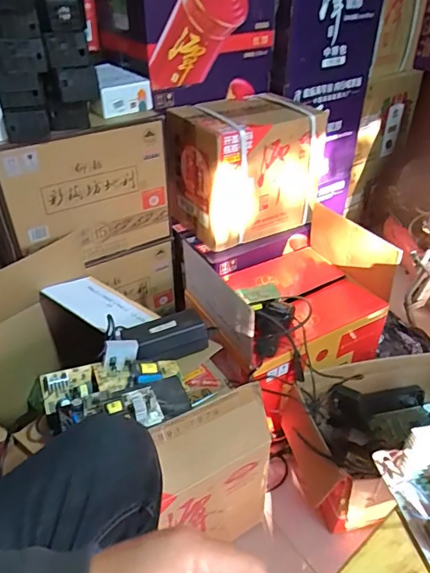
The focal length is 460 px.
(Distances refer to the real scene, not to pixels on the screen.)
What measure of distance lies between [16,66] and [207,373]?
65.1 cm

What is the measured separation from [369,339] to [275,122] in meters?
0.539

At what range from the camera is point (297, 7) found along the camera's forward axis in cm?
108.4

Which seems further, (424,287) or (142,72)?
(424,287)

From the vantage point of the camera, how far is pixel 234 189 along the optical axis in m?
1.054

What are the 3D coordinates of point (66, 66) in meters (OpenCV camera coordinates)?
(-0.281, -0.416, 0.864)

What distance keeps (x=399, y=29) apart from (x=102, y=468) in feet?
4.939

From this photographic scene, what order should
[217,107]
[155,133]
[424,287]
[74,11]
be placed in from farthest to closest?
1. [424,287]
2. [217,107]
3. [155,133]
4. [74,11]

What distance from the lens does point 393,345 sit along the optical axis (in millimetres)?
1272

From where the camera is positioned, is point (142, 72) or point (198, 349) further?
point (142, 72)

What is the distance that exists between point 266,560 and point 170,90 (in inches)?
40.92

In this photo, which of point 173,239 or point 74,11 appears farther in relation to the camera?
point 173,239

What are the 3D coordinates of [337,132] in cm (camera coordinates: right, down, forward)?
(36.8, -46.4, 137.3)

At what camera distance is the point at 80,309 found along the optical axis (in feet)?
3.260

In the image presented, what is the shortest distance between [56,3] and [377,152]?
3.947ft

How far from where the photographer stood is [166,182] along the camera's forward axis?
1109 mm

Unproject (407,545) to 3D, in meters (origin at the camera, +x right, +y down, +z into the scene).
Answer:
(0.154, 0.207, 0.365)

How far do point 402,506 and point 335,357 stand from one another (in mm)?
652

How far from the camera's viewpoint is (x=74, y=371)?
76.6 centimetres

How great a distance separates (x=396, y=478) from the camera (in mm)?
402

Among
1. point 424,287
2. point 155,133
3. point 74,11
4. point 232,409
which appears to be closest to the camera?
point 232,409

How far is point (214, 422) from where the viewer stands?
2.227ft

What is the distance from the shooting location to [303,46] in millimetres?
1148
